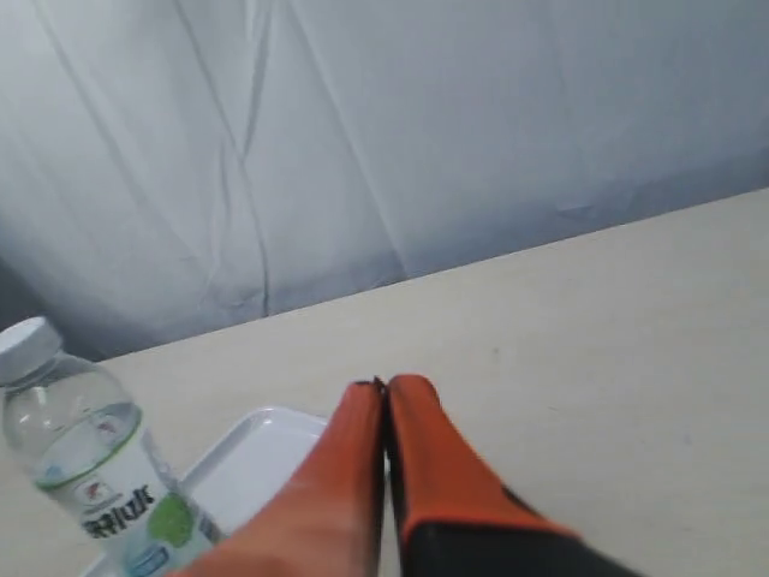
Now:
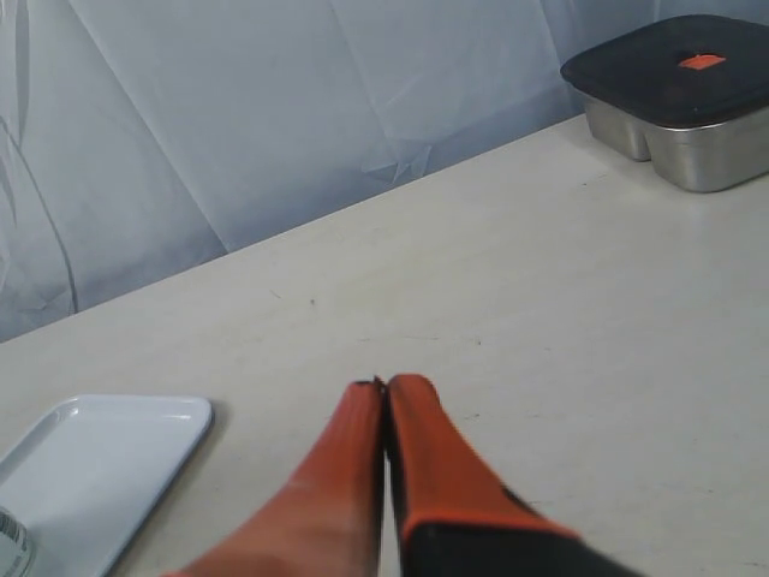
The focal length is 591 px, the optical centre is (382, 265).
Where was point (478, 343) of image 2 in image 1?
[694, 444]
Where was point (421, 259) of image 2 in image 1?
[622, 325]
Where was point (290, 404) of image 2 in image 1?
hidden
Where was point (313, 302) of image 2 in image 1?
[497, 353]
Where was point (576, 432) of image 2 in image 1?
out of view
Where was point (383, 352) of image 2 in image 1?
[578, 430]
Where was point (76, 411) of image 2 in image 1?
[269, 421]
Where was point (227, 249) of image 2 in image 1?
[407, 274]
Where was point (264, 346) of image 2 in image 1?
[447, 393]
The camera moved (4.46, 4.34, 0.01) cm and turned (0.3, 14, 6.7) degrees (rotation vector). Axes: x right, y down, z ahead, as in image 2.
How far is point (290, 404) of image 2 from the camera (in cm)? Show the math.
In image 1: hidden, so can't triangulate
Estimated depth ≈ 43.5 cm
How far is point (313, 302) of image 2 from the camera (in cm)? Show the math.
In image 1: (497, 353)
Lens distortion: small
Corrected for the turn = (497, 353) rotated by (-0.3, -14, -6.7) degrees = (361, 349)
Shift in x = 361 − 313 = 48 px
Pixels from centre = 361 − 382 = -21 px
Depth = (focal length × move right − pixels from centre × move ahead) ÷ shift = (591 × 4.46 − (-21) × 0.01) ÷ 48 = (2635.86 − (-0.21)) ÷ 48 = 2636.07 ÷ 48 = 54.9 cm
